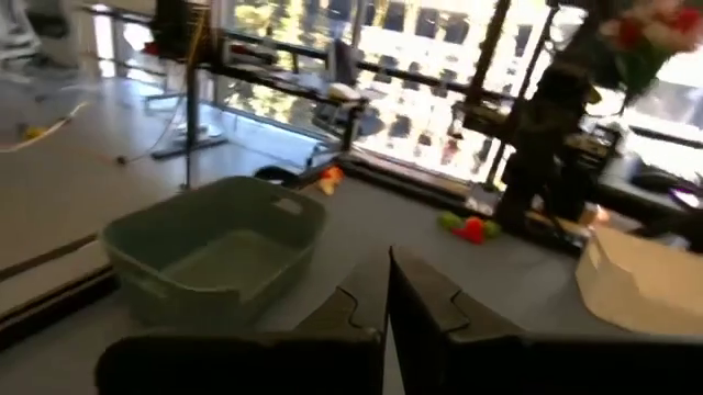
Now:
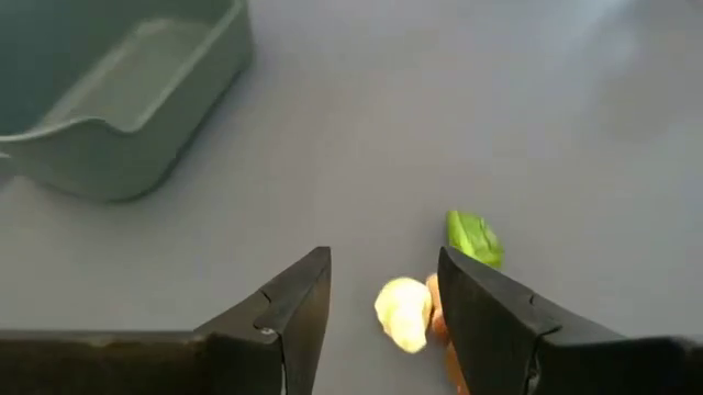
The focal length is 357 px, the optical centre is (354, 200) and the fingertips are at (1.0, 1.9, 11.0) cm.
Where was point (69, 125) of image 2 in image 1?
[225, 290]
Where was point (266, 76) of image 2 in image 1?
[312, 288]
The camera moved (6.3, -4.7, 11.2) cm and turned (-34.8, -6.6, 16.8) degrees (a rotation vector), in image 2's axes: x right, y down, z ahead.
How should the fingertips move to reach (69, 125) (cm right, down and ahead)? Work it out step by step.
In image 1: (225, 290)
Lens distortion: small
With the camera's turn undone = (225, 290) rotated by (34.8, 6.6, -16.8) degrees = (268, 97)
Parallax in x = 268 - 69 = 199 px
Pixels from centre = 268 - 354 = -86 px
Depth = (focal length × move right - pixels from centre × move ahead) / parallax = (357 × 6.3 - (-86) × 11.2) / 199 = (2249.1 - (-963.2)) / 199 = 3212.3 / 199 = 16.1 cm
Right of the camera ≈ -13.1 cm
Down from the camera ≈ -3.4 cm
From the fingertips = (right, down, depth) - fingertips = (-13.1, -3.4, 16.1) - (1.0, 1.9, 11.0) = (-14.1, -5.3, 5.1) cm
Would the fingertips close on that exact spot? no
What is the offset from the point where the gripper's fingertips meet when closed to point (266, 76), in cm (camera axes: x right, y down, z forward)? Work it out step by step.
In image 1: (312, 288)
Lens distortion: small
With the camera's turn undone = (312, 288) rotated by (34.8, 6.6, -16.8) degrees = (348, 69)
Parallax in x = 348 - 266 = 82 px
Pixels from centre = 348 - 354 = -6 px
Depth = (focal length × move right - pixels from centre × move ahead) / parallax = (357 × 6.3 - (-6) × 11.2) / 82 = (2249.1 - (-67.2)) / 82 = 2316.3 / 82 = 28.2 cm
Right of the camera = (x - centre x) × depth / focal length = (266 - 354) × 28.2 / 357 = -7.0 cm
Down from the camera = (y - centre y) × depth / focal length = (76 - 200) × 28.2 / 357 = -9.8 cm
From the fingertips = (right, down, depth) - fingertips = (-7.0, -9.8, 28.2) - (1.0, 1.9, 11.0) = (-8.0, -11.7, 17.2) cm
Would the fingertips close on that exact spot? no
